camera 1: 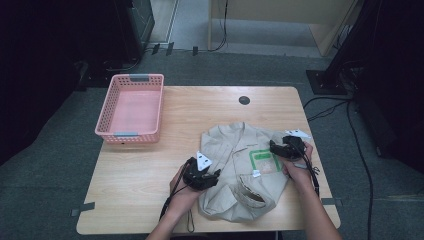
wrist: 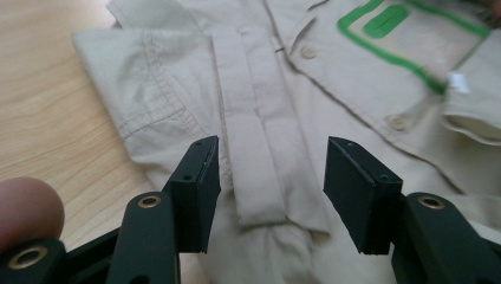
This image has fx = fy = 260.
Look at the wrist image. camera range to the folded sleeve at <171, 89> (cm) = 16.2
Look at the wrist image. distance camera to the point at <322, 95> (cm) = 18.1
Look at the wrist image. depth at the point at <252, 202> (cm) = 11.4
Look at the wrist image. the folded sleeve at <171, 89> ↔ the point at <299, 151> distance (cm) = 8.8
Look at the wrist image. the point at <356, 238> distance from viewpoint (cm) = 7.7
